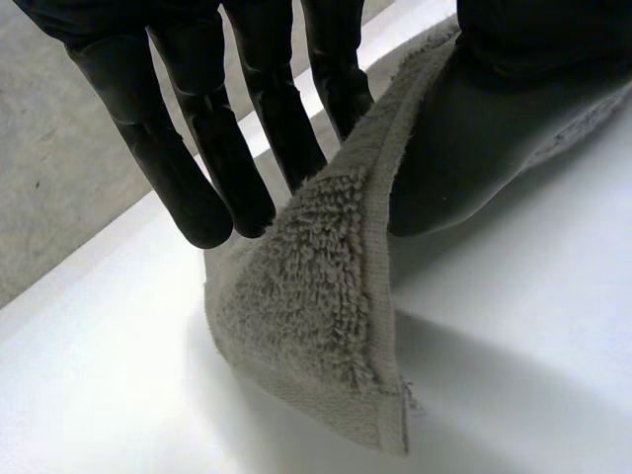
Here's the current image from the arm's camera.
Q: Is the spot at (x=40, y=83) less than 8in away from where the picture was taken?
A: no
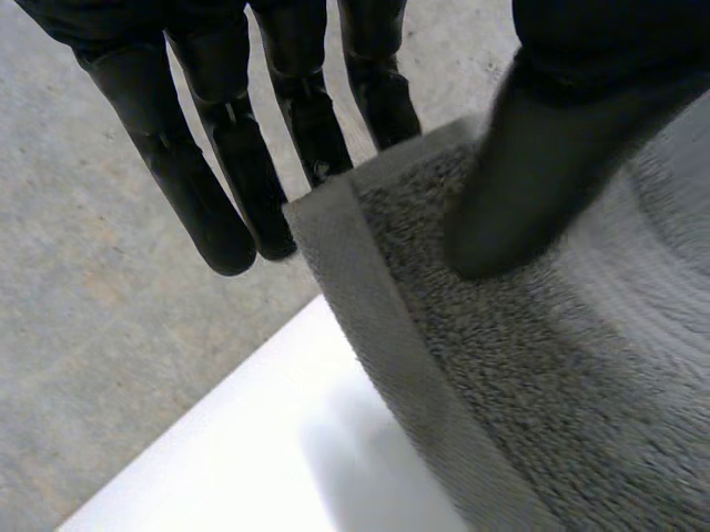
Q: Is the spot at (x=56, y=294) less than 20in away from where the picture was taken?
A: yes
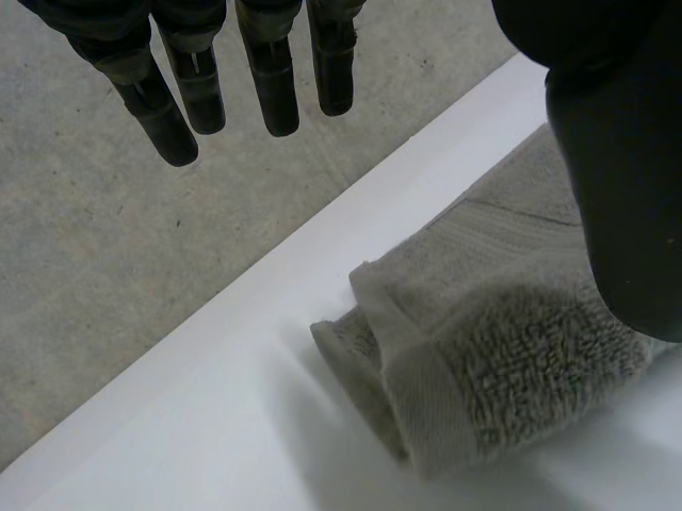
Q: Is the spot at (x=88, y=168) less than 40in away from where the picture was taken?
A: yes
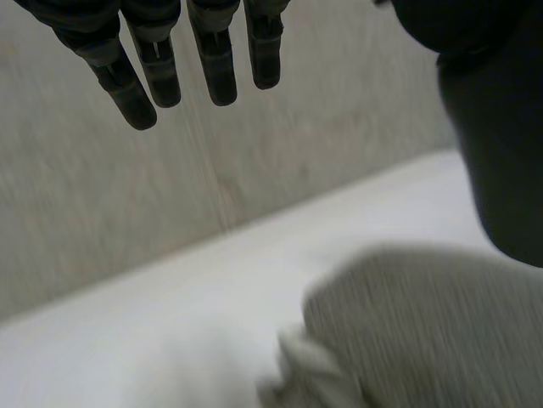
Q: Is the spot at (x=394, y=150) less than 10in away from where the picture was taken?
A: no
